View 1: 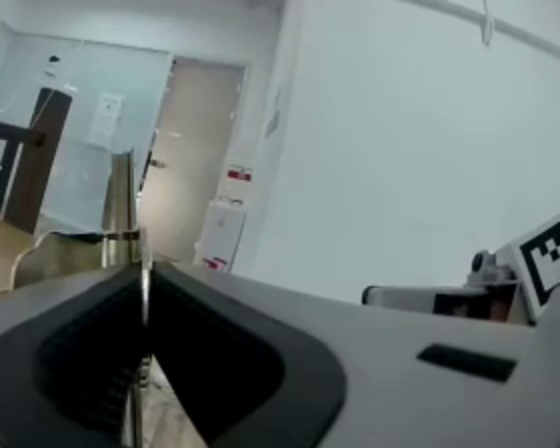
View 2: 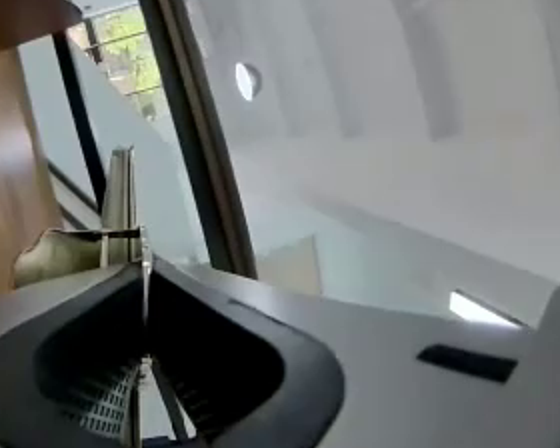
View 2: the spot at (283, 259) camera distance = 12.3 ft.
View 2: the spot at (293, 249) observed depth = 12.4 ft.
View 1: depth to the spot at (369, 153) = 4.8 ft.
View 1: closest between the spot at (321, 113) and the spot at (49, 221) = The spot at (321, 113).
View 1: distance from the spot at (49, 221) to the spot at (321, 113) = 10.8 ft.
